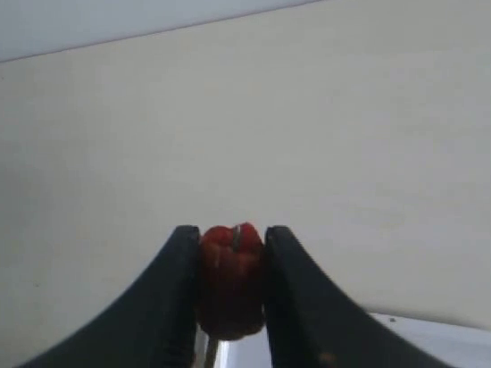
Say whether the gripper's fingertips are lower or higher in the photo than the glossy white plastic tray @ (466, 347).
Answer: The gripper's fingertips are higher in the photo.
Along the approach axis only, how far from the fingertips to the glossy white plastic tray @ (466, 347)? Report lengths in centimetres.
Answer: 7.6cm from the fingertips.
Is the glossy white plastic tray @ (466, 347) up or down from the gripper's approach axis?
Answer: You'd move down.
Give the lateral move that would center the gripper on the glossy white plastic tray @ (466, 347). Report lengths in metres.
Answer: Close to 0.124m to the right.
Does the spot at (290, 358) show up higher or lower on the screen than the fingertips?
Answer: In the photo, the spot at (290, 358) appears lower than the fingertips.
